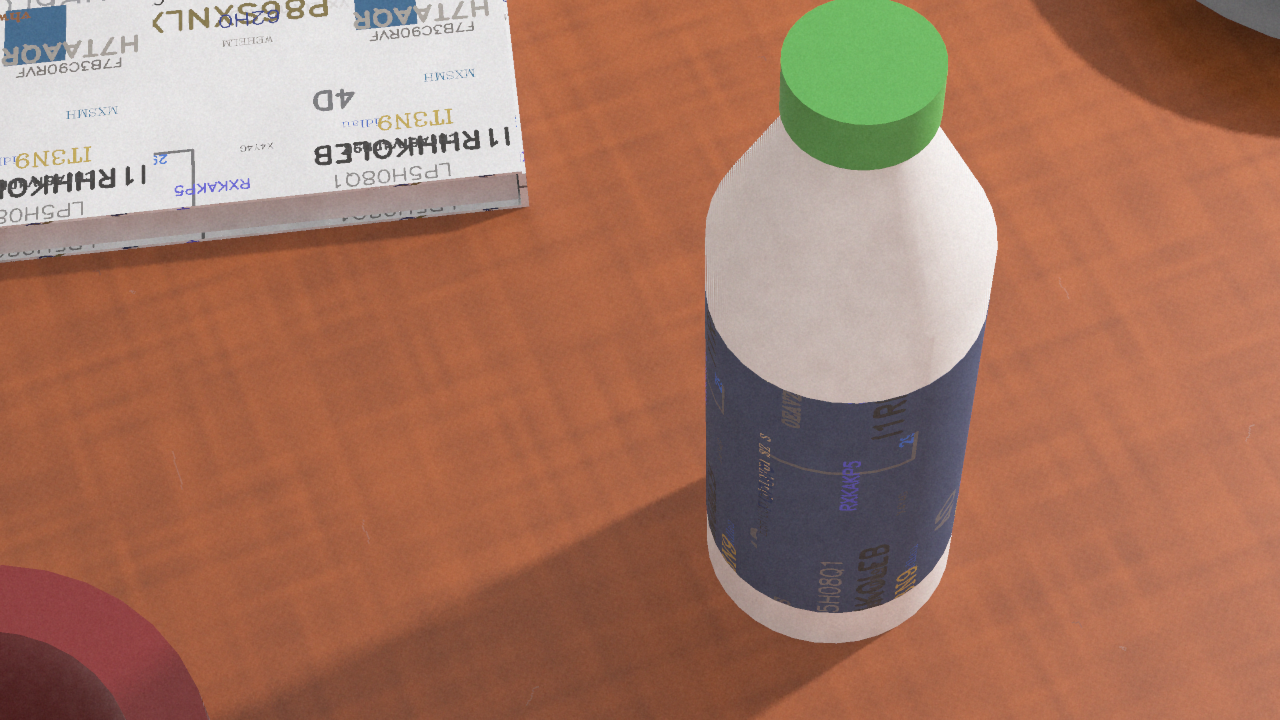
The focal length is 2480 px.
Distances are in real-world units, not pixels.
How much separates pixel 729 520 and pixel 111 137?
20.3cm

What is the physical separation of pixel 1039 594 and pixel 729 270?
5.66 inches

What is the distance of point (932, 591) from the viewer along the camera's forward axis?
1.893 ft

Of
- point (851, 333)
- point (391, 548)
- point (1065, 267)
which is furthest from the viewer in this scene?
point (1065, 267)

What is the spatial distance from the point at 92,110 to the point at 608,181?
0.445ft

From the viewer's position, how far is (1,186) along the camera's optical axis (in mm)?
633

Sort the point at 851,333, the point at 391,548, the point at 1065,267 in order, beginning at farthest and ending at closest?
the point at 1065,267
the point at 391,548
the point at 851,333

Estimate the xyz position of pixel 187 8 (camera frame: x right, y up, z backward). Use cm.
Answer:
(-12.1, 9.4, -66.5)

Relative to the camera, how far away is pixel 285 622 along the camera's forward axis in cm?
57.8

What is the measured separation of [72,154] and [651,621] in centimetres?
19.7

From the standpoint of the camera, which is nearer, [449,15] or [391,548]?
[391,548]

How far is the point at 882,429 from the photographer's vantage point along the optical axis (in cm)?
49.5

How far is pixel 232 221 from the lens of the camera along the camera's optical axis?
63.8 cm

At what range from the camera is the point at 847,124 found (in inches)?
17.19

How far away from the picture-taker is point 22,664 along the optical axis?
0.537 m

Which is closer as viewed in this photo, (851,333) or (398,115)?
(851,333)

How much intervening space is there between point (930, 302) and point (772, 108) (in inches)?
7.83

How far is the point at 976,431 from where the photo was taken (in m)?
0.602

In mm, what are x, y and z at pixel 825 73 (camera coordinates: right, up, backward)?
(33, 51, -443)

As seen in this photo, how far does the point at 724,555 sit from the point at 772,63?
162mm

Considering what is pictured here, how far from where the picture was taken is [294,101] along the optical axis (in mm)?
646

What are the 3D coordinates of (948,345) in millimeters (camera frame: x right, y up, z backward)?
(60, 3, -481)
